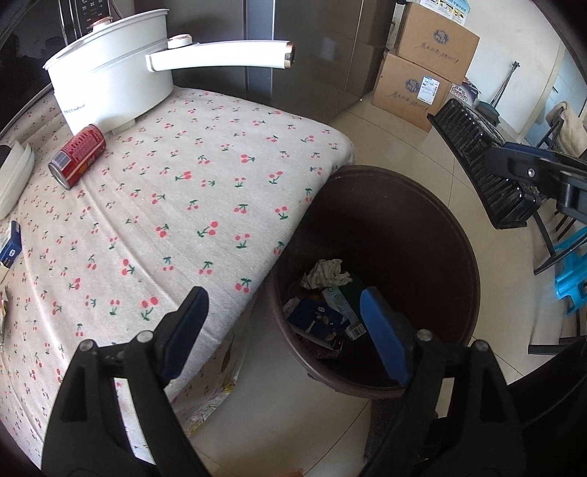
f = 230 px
Query: I want to know how far the point at x=343, y=109 is from the camera.
Result: Somewhere near 77.6 centimeters.
Query: Camera-to-point at x=153, y=132 range?
Result: It's 25.3 centimeters away.
Query: Tell me how far it is between the point at x=262, y=180 and the point at x=343, y=109.
Result: I'd say 76.3 centimeters.
Query: What's the range from the camera to the point at x=172, y=136?
Result: Approximately 24.5 centimeters.
Query: Depth comparison between the point at x=139, y=237 and the point at x=262, y=180: which is farther?
Result: Looks like the point at x=262, y=180.
Query: What's the range from the camera to the point at x=455, y=195?
Result: The depth is 66.1 centimeters.
